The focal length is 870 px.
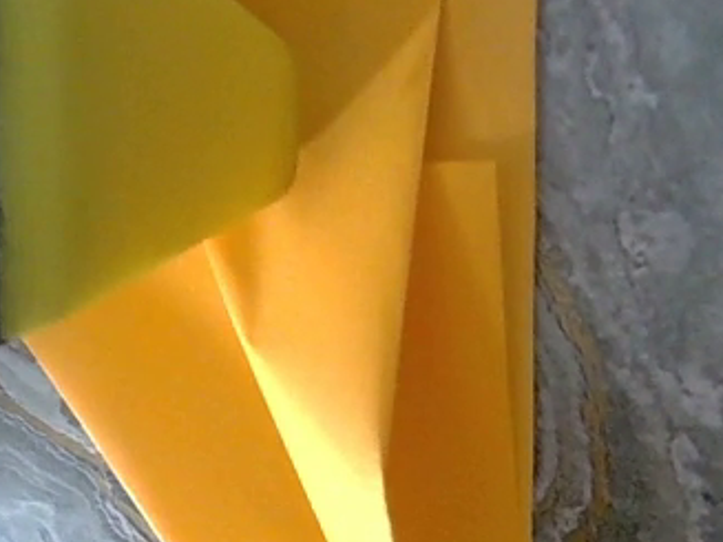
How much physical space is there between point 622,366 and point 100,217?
5.3 centimetres

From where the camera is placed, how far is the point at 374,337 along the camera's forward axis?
0.302 ft

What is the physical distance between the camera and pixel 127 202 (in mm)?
70

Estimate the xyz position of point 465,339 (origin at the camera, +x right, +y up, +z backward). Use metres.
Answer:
(0.011, -0.007, -0.092)

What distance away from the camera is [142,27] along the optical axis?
70 mm

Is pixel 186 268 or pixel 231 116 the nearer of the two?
pixel 231 116

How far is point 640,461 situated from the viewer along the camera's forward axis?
0.089 m

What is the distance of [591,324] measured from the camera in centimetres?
8.9

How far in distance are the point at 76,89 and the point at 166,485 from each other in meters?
0.066

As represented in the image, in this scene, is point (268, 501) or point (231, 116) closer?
point (231, 116)

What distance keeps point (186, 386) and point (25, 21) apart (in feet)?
0.192

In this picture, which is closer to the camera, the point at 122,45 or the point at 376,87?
the point at 122,45

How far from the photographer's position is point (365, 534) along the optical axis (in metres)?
0.097

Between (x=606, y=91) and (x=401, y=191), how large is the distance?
21mm

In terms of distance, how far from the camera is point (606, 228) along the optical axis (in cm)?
8.8

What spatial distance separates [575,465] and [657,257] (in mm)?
23

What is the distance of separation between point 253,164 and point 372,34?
20mm

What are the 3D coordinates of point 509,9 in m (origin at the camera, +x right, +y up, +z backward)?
(0.014, 0.025, -0.089)

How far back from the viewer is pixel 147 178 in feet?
0.235

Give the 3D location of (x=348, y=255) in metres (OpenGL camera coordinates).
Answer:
(-0.002, 0.002, -0.093)

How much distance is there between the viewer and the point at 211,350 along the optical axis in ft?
0.351
